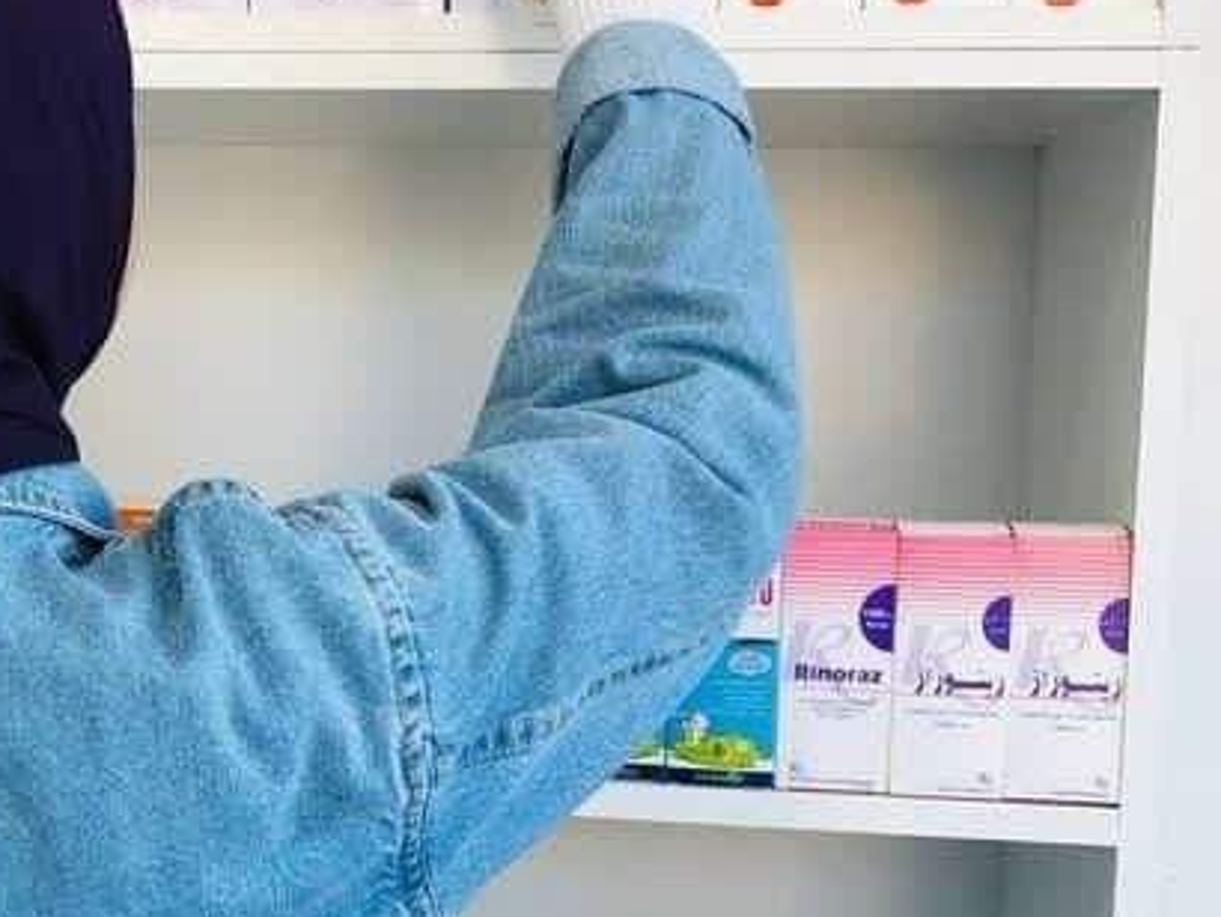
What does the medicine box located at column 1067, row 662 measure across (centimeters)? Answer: 5.6 centimeters
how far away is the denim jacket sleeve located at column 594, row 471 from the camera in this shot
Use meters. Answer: 1.216 meters
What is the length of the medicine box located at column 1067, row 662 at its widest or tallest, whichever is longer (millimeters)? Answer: 128 millimeters
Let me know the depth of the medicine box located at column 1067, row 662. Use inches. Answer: 60.3 inches
